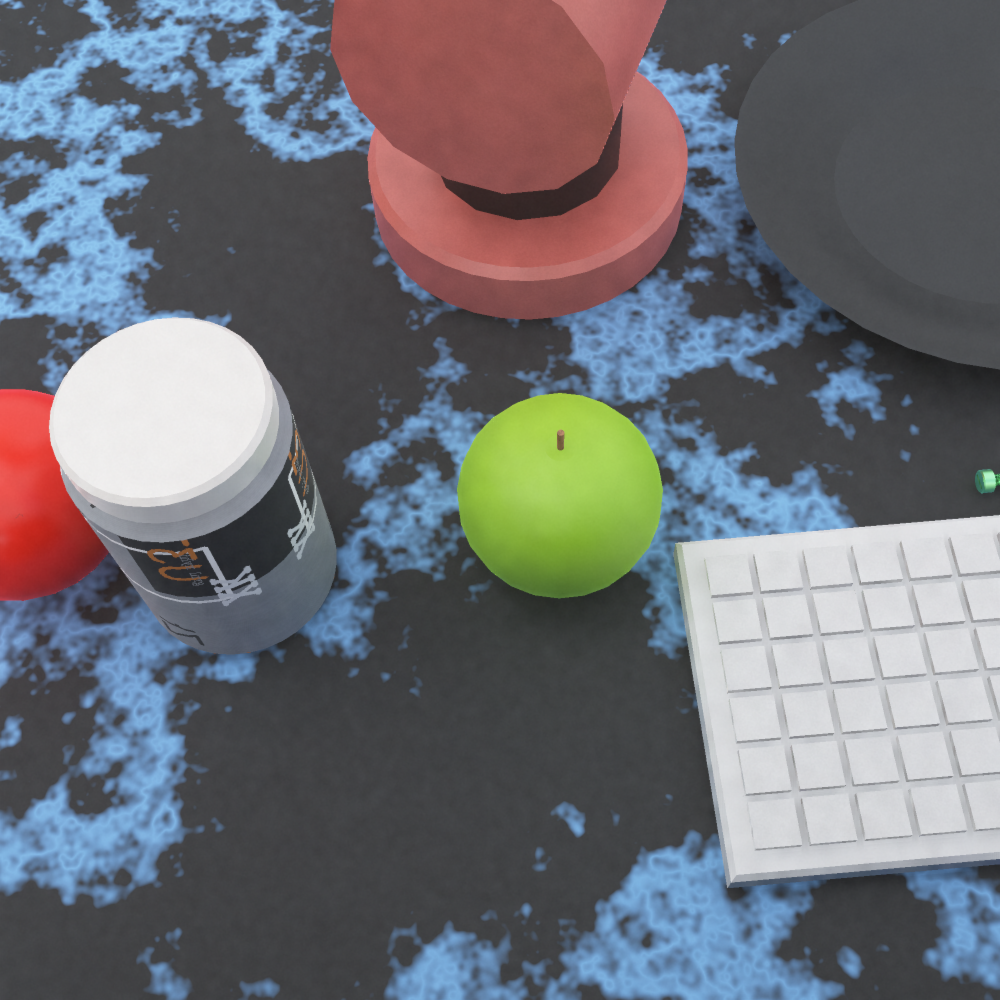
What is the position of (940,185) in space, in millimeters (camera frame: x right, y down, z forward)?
(205, -147, 576)

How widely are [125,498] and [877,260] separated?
353mm

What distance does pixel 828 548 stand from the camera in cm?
47.6

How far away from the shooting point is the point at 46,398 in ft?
1.530

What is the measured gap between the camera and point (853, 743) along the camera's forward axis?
440 mm

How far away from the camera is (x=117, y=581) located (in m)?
0.498

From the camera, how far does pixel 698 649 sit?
0.462 meters

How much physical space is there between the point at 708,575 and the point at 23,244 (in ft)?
1.169

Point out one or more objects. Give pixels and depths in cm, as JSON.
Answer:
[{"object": "jar", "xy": [196, 482], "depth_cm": 37.6}]

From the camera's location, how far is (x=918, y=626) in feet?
1.518

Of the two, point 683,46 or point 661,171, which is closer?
point 661,171

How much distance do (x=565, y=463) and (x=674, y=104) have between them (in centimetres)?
26.2

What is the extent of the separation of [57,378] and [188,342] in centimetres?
17.3

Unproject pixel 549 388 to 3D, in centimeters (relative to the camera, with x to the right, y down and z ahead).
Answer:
(2.1, -4.8, 53.5)

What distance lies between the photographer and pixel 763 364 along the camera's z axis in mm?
537

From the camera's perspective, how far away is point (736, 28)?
2.084 ft

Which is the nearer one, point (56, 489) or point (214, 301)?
point (56, 489)

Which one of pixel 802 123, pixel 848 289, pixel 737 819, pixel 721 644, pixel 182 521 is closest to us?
pixel 182 521
